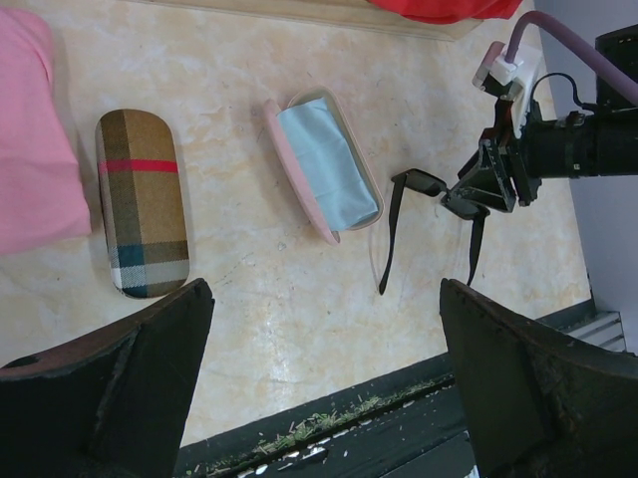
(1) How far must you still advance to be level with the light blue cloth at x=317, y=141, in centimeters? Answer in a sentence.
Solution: In the gripper's forward direction, the gap from the tips to the light blue cloth at x=317, y=141 measures 27.2 cm.
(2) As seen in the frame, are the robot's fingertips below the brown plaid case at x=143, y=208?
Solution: Yes.
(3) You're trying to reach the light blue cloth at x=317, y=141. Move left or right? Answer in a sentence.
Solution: With respect to the fingers, the light blue cloth at x=317, y=141 is located on the left.
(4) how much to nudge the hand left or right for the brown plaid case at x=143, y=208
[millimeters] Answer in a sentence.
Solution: The left-right offset of the brown plaid case at x=143, y=208 with respect to the end effector is 147 mm to the left.
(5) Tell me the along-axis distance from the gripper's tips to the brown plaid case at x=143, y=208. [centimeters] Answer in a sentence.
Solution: The fingertips would draw even with the brown plaid case at x=143, y=208 after a forward move of 13.6 cm.
